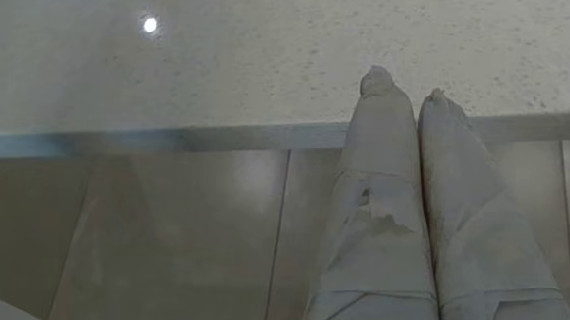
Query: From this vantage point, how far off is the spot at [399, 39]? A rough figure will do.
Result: About 0.5m
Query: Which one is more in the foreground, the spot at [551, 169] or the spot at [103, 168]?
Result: The spot at [551, 169]
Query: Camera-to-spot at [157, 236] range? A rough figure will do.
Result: About 1.5m
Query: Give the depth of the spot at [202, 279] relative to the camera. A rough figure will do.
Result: About 1.5m
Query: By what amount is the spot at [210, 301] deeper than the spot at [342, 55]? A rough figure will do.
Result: About 0.9m
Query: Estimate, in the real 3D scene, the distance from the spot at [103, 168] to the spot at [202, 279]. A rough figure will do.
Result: About 0.4m
